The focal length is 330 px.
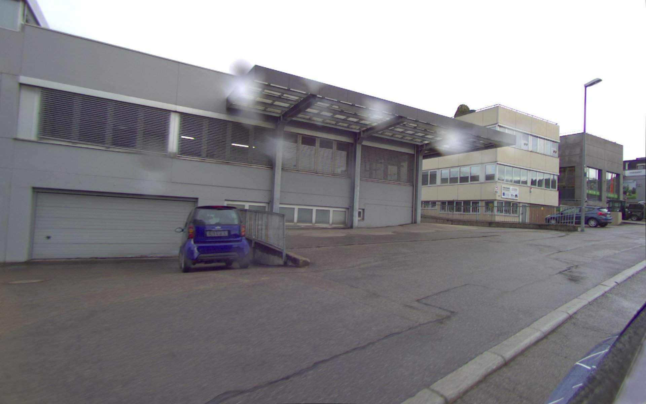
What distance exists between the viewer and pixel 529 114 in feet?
102

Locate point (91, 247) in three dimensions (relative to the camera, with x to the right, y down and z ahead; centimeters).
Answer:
(-856, 179, 1257)

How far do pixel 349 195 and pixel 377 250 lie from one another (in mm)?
8446

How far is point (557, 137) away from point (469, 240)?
94.4ft

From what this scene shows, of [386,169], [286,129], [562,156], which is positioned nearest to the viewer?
[286,129]

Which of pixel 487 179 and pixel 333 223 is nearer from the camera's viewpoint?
pixel 333 223

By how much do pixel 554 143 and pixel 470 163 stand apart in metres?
9.58

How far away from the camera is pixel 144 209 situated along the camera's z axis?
530 inches

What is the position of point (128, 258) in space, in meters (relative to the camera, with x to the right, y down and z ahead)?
(-7.48, 2.29, 13.13)

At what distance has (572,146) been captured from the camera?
37461 mm

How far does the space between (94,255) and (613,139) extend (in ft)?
168

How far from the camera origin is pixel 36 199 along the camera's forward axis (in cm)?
1179

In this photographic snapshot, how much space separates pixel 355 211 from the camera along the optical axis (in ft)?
57.8

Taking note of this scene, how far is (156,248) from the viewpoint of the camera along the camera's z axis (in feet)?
44.7

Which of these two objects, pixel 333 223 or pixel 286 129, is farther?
pixel 333 223

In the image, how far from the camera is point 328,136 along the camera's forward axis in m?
17.3

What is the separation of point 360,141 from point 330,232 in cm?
544

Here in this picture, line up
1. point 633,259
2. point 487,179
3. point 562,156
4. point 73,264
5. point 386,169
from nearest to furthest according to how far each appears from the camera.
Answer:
point 633,259, point 73,264, point 386,169, point 487,179, point 562,156

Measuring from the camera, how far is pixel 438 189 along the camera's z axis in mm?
34504

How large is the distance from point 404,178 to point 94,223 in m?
15.5

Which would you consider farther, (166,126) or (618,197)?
(618,197)

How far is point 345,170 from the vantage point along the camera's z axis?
17.8m

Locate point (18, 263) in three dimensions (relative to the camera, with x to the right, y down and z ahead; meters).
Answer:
(-10.15, 2.12, 11.27)
